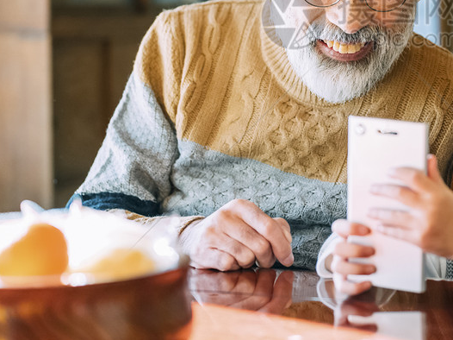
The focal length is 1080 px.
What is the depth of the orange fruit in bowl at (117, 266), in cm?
77.2
